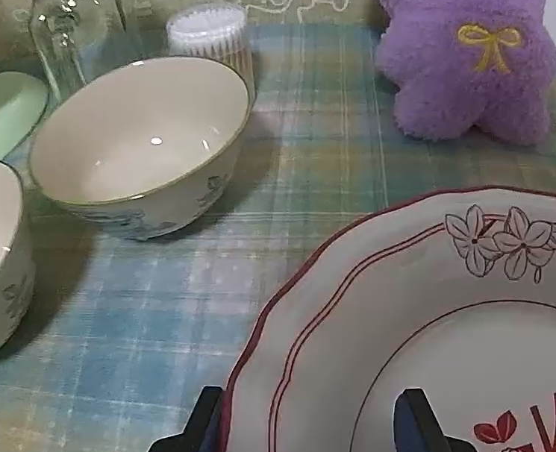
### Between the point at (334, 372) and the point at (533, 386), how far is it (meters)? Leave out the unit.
0.065

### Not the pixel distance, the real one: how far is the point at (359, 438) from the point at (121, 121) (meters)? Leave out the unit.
0.230

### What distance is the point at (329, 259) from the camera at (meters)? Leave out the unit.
0.127

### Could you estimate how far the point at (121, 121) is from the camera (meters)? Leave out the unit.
0.268

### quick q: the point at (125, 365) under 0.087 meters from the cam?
no

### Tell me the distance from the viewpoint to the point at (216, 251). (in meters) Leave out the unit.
0.256

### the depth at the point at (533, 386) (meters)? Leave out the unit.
0.119

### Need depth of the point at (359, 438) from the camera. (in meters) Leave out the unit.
0.114

